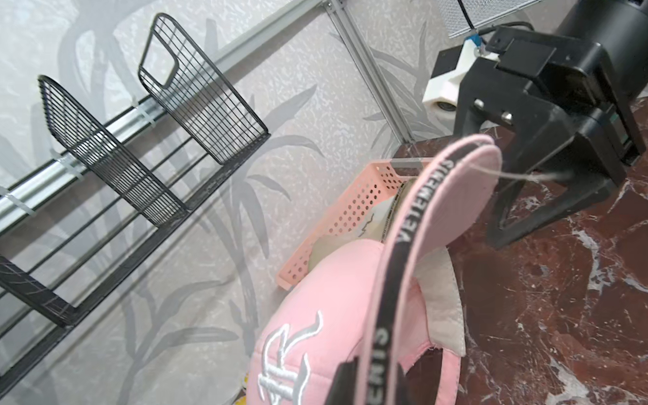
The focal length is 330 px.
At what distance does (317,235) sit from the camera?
617 mm

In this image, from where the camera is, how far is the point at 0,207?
0.415m

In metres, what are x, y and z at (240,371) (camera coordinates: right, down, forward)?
(-0.138, 0.274, 0.602)

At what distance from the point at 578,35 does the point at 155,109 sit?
51.3 centimetres

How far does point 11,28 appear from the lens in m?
0.457

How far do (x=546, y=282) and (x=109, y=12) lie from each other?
68.6 cm

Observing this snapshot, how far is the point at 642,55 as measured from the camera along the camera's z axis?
0.143 meters

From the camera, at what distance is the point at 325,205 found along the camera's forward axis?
73.7 cm

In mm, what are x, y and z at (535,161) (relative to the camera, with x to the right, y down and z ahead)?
(105, -19, 148)

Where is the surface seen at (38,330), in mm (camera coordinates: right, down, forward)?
(-339, 145, 454)

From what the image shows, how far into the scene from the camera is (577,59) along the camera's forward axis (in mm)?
131

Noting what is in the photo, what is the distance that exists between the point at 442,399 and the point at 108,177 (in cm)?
49.6

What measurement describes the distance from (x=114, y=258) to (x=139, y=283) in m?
0.049

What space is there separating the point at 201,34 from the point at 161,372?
514mm

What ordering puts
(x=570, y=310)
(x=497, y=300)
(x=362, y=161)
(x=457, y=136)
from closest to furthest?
(x=457, y=136), (x=570, y=310), (x=497, y=300), (x=362, y=161)

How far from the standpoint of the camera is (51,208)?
1.537 ft

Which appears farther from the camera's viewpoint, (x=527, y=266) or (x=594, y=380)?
(x=527, y=266)

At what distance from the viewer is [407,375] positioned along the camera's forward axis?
0.394 m

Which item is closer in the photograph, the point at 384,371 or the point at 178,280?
the point at 384,371

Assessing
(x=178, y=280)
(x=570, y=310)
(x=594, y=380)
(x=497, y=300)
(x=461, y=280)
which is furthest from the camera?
(x=178, y=280)

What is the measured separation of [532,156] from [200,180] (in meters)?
0.517

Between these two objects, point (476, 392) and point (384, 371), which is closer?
point (384, 371)

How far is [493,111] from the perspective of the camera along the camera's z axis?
163mm
